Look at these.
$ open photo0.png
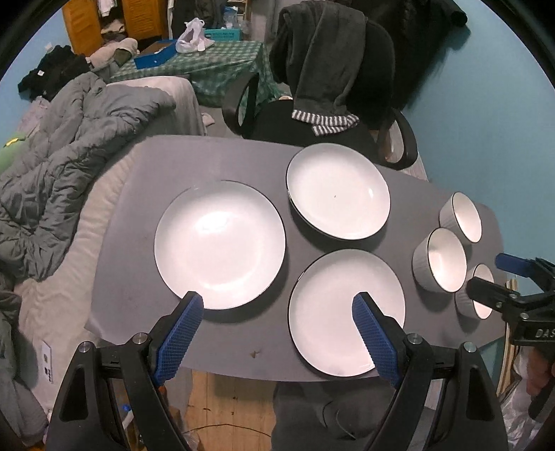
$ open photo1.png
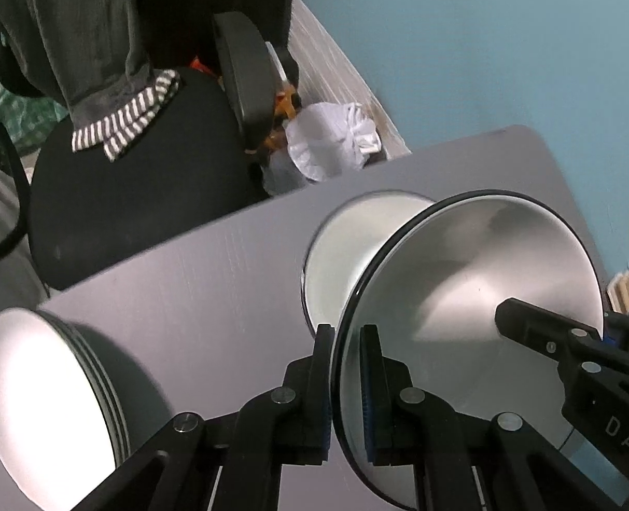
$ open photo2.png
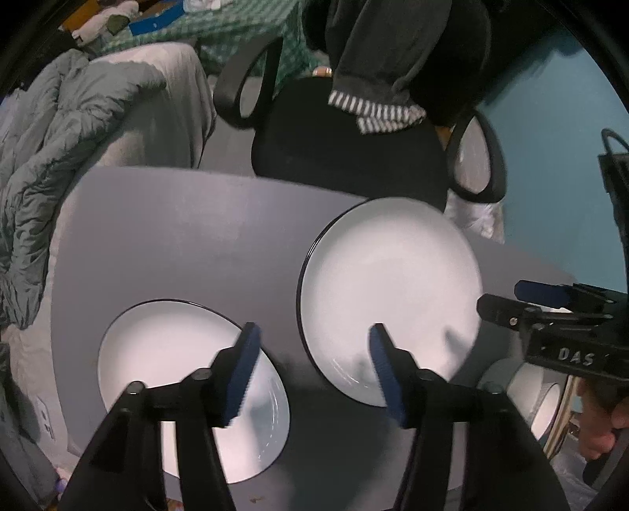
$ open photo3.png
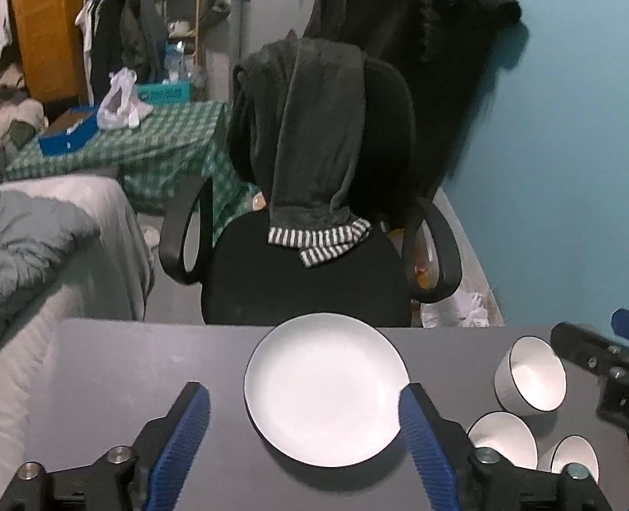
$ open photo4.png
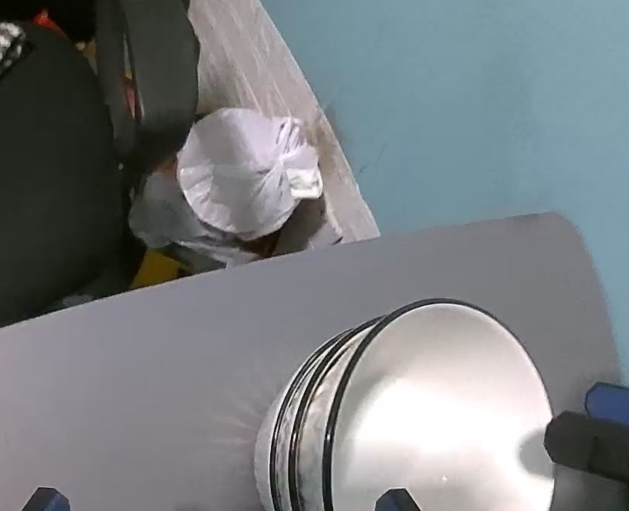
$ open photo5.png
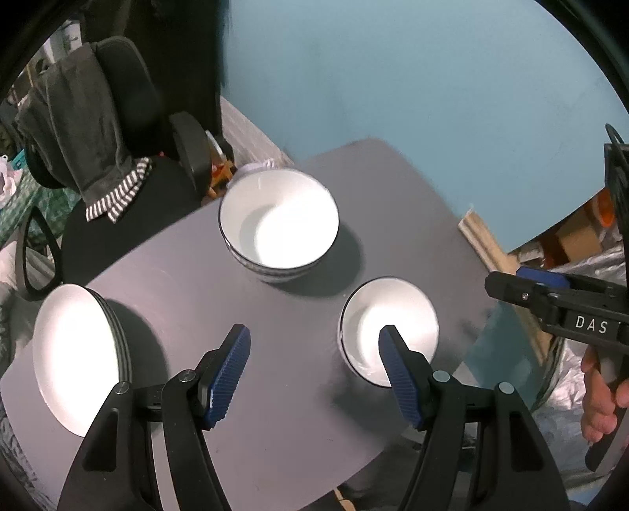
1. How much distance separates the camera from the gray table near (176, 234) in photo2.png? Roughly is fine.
about 7 in
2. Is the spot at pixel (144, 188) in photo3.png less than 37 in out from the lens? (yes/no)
no
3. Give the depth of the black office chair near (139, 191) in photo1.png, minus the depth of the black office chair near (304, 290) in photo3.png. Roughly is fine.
-10 in
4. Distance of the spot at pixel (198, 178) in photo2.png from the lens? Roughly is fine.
about 8 in
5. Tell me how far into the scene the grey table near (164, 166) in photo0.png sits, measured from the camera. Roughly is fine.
about 13 in
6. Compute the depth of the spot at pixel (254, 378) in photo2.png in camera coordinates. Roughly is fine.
about 7 in
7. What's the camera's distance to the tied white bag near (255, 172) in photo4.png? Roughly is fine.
about 26 in
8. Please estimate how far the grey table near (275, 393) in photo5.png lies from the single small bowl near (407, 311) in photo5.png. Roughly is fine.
about 7 in
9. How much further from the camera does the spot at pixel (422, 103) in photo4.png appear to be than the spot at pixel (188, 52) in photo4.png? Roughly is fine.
about 7 in
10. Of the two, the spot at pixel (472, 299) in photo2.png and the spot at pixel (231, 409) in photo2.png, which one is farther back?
the spot at pixel (472, 299) in photo2.png
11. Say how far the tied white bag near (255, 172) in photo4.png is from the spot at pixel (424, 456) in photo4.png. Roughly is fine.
about 21 in
